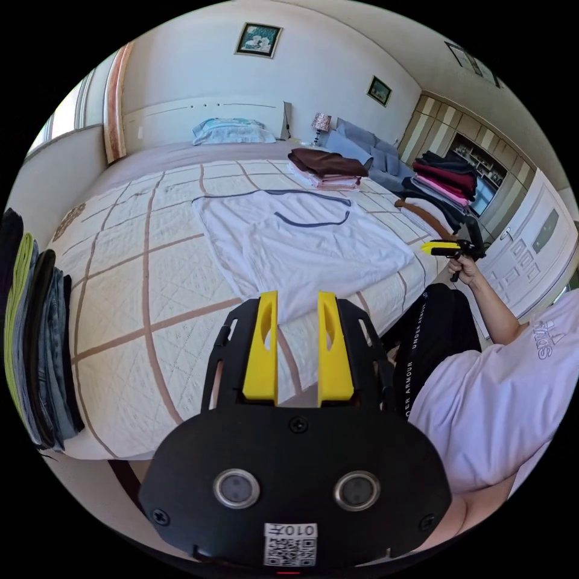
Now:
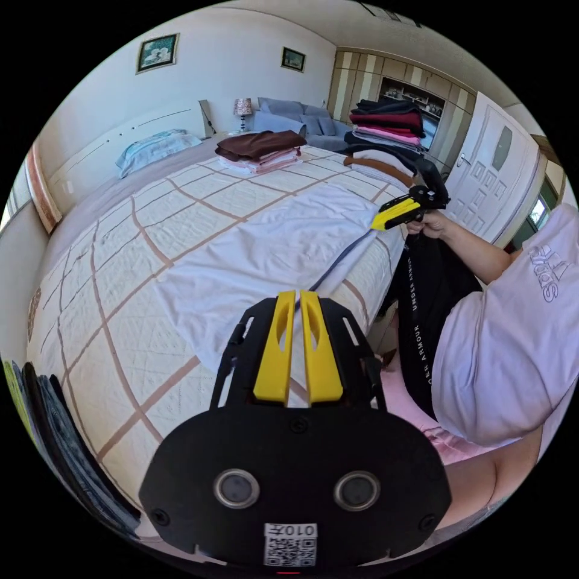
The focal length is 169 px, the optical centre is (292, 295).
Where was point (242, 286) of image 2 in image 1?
[277, 268]
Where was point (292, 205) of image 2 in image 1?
[337, 225]
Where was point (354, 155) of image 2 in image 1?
[407, 200]
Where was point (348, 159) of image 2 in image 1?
[400, 201]
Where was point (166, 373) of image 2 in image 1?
[189, 306]
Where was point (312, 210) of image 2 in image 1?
[352, 233]
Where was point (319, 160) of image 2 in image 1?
[374, 194]
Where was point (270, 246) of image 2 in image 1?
[309, 248]
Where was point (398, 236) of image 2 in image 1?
[420, 282]
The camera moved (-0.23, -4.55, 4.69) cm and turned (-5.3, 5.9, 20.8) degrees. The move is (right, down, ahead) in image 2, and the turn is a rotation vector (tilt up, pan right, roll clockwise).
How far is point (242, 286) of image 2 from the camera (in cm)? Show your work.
In image 1: (277, 268)
Lens distortion: small
Without the rotation = (277, 268) rotated by (5.3, -5.9, -20.8) degrees = (247, 262)
Parallax in y = 262 − 286 = -24 px
Pixels from centre = 262 − 295 = -33 px
Depth = (focal length × move down − pixels from centre × move ahead) ÷ parallax = (169 × (-4.55) − (-33) × 4.69) ÷ (-24) = (-768.95 − (-154.77)) ÷ (-24) = -614.18 ÷ (-24) = 25.6 cm
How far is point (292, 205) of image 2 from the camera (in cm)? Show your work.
In image 1: (337, 225)
Lens distortion: too large to triangulate
Estimated depth ≈ 38.0 cm
